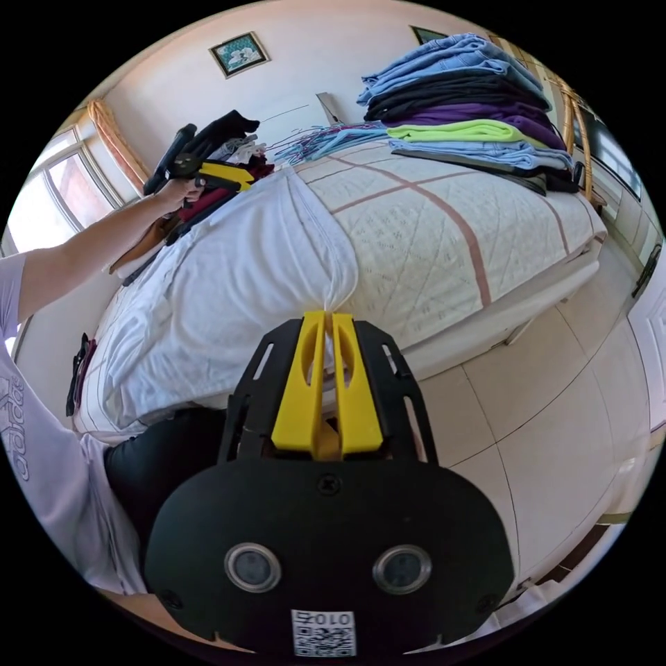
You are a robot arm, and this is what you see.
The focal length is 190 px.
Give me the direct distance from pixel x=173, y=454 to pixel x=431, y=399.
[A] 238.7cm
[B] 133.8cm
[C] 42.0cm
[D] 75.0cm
D
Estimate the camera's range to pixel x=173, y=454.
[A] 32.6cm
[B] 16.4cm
B
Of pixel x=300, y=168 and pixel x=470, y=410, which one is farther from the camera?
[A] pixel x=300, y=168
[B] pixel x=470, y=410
B
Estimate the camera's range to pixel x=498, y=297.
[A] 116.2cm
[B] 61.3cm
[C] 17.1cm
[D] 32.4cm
C
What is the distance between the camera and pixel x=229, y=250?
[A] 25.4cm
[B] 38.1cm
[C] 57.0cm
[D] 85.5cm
A
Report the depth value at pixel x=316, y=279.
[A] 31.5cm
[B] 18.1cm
B
